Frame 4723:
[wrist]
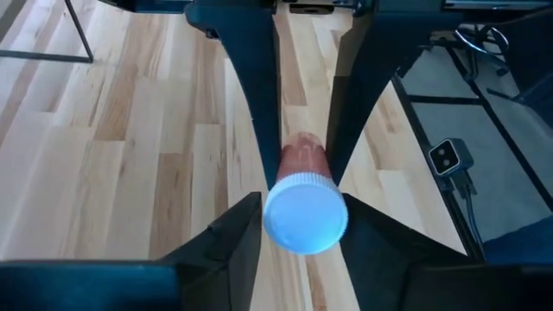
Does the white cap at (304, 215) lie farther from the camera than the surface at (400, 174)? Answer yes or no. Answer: No
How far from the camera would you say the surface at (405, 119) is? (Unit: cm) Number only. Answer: 49.4
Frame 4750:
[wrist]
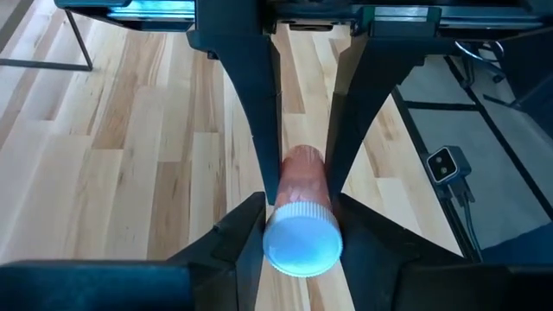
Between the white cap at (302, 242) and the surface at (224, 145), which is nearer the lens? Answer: white cap at (302, 242)
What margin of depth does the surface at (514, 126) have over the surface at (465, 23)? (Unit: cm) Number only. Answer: 189.6
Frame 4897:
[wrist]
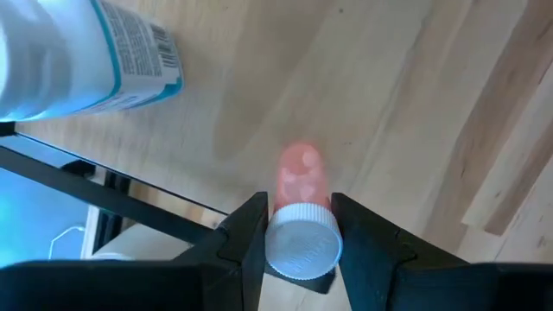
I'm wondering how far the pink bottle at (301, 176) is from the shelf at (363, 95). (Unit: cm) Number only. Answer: 5.7
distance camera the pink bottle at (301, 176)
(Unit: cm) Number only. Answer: 10.9
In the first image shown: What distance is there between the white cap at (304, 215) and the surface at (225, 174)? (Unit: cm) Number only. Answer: 29.4
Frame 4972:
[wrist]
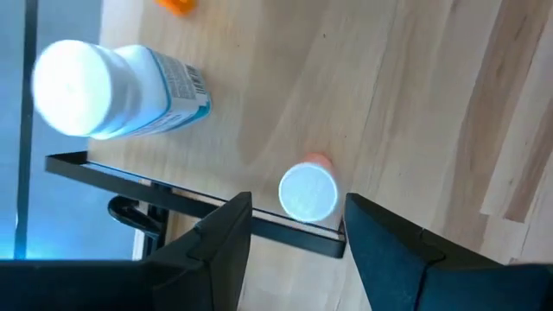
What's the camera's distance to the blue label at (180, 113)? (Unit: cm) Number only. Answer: 15.2
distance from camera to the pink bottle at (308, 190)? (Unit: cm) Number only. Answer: 14.0
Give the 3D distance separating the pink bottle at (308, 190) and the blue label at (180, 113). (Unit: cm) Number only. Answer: 8.0
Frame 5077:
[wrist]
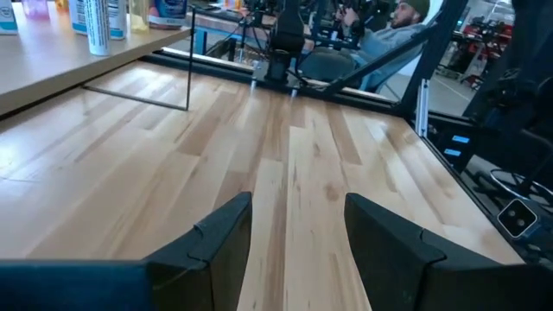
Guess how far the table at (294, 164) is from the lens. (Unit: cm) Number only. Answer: 44.9
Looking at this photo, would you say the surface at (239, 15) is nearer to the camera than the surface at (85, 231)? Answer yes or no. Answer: No
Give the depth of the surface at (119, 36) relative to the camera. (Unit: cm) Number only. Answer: 31.0
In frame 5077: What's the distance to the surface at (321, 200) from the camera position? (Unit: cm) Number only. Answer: 38.5
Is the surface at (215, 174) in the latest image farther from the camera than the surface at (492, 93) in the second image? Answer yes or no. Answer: No
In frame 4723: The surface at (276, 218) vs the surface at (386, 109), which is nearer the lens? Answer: surface at (276, 218)
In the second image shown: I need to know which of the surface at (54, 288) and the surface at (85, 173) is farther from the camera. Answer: surface at (85, 173)
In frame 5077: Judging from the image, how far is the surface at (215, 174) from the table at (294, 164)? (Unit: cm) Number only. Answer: 12.9
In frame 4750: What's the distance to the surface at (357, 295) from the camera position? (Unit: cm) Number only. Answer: 8.2
